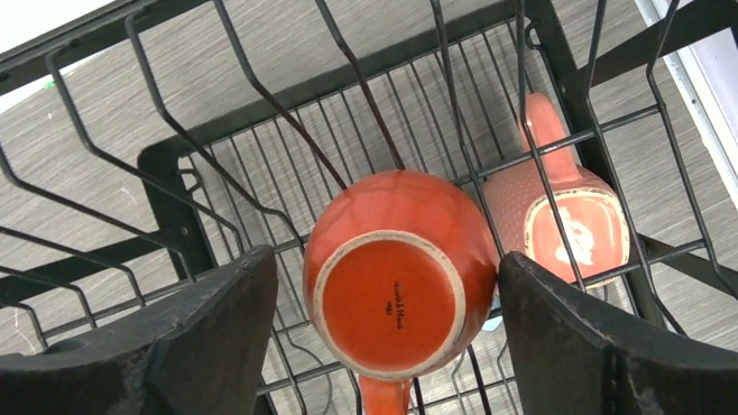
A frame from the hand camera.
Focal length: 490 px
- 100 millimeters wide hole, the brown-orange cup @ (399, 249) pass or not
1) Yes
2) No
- 1
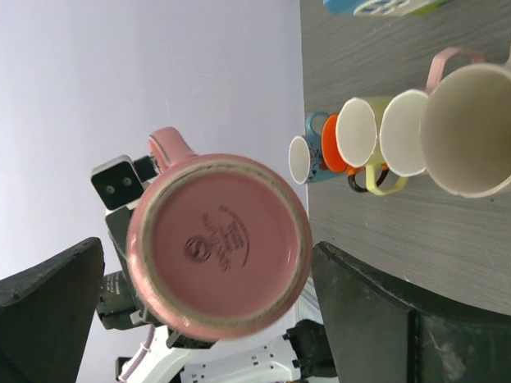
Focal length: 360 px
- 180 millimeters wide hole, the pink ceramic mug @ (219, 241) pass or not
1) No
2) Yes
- 2
